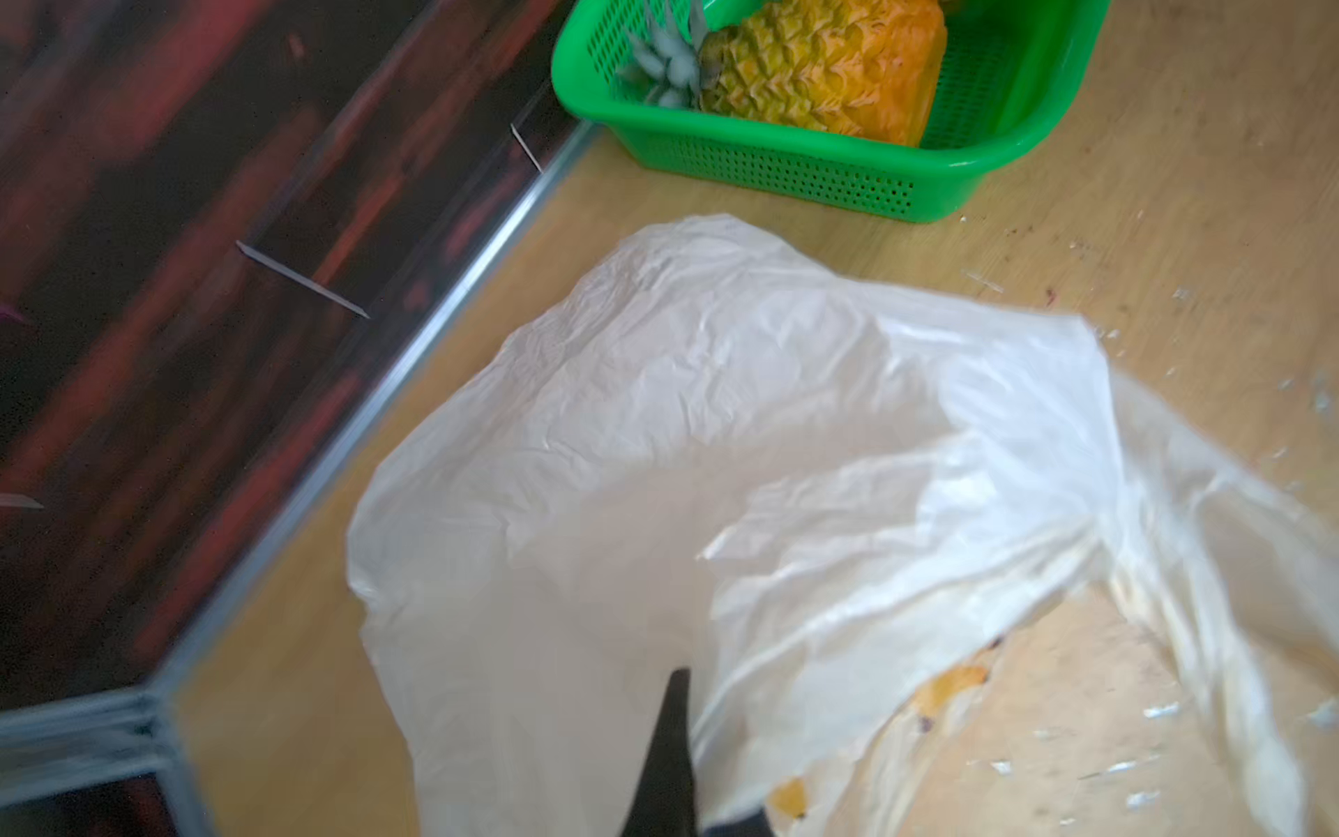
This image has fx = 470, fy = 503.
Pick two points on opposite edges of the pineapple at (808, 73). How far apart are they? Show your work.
Real span: about 20.7 cm
Edge pixels: (644, 73), (938, 73)
Span in pixels = 938 - 644 = 294 px
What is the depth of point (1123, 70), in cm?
34.8
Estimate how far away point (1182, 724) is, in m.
0.250
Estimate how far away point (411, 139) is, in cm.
39.4
